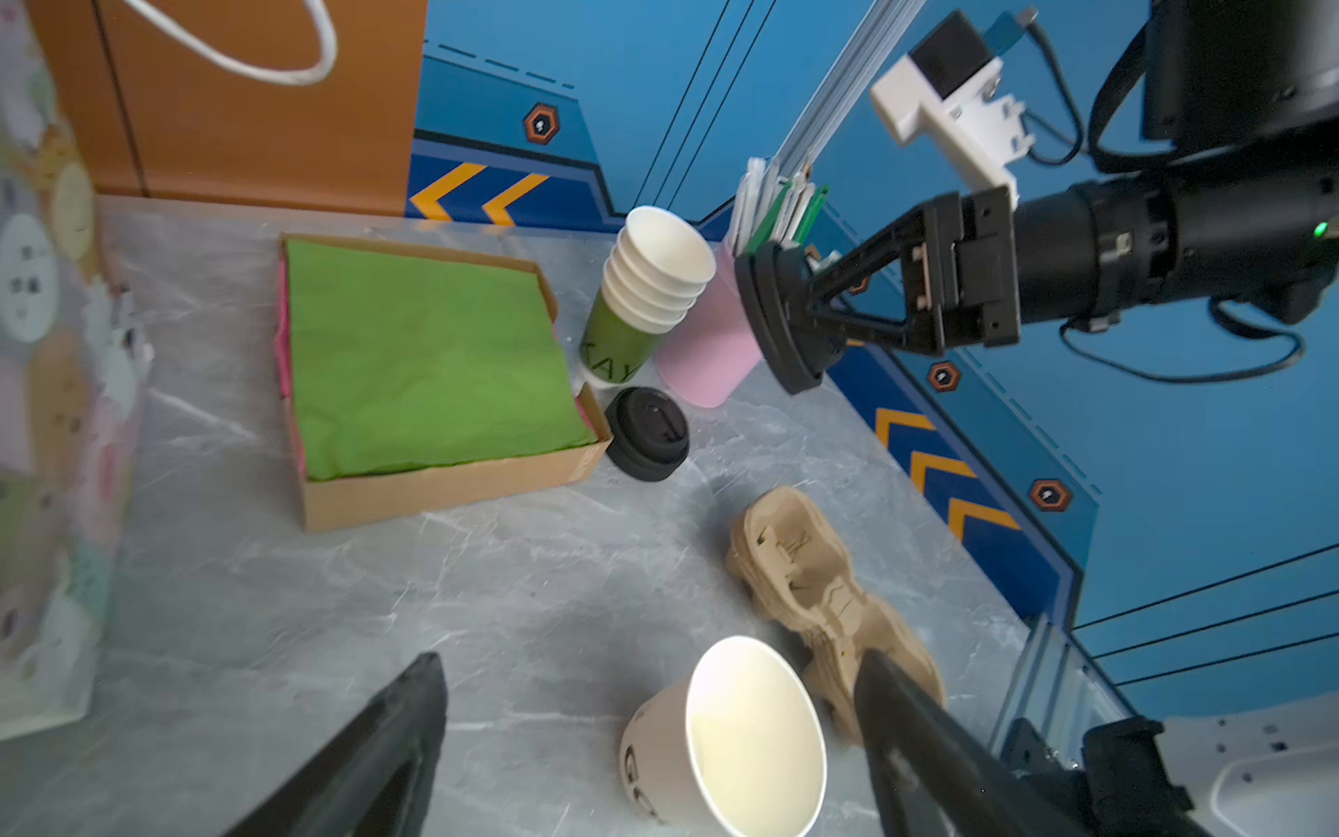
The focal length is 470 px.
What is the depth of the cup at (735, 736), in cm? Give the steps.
Real size ≈ 12.0 cm
Opposite edges: (623, 736), (822, 736)
Size in the image = 822 − 623 = 199 px
Depth = focal length × real size / size in the image = 470 × 12.0 / 199 = 28.3 cm
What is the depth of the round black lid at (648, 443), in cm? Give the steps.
Real size ≈ 8.7 cm
Opposite edges: (644, 387), (651, 481)
Size in the image = √((651 − 644)² + (481 − 387)²) = 94 px
Depth = focal length × real size / size in the image = 470 × 8.7 / 94 = 43.5 cm
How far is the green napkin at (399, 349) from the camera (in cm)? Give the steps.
Real size ≈ 19.4 cm
Opposite edges: (292, 361), (553, 334)
Size in the image = √((553 − 292)² + (361 − 334)²) = 262 px
Depth = focal length × real size / size in the image = 470 × 19.4 / 262 = 34.8 cm
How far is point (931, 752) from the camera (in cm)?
7.4
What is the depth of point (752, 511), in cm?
40.3
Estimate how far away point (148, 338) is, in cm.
31.5
